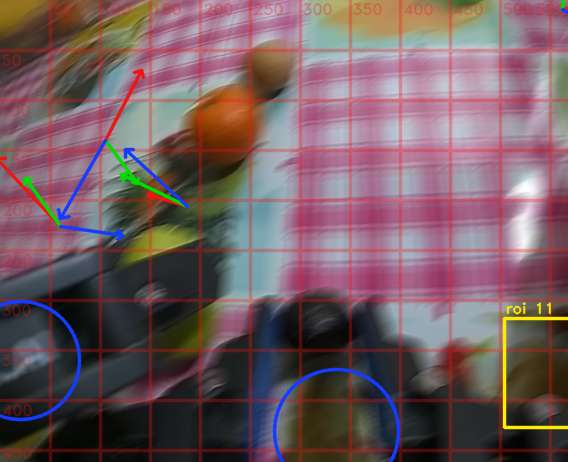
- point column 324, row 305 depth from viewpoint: 4.5 in.
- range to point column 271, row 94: 7.3 in.
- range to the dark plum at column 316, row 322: 4.4 in.
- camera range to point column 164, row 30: 9.4 in.
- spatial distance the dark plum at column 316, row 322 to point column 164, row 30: 9.2 in.
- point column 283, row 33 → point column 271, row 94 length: 1.8 in.
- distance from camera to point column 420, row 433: 2.5 in.
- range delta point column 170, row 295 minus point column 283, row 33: -4.3 in.
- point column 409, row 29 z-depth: 6.9 in.
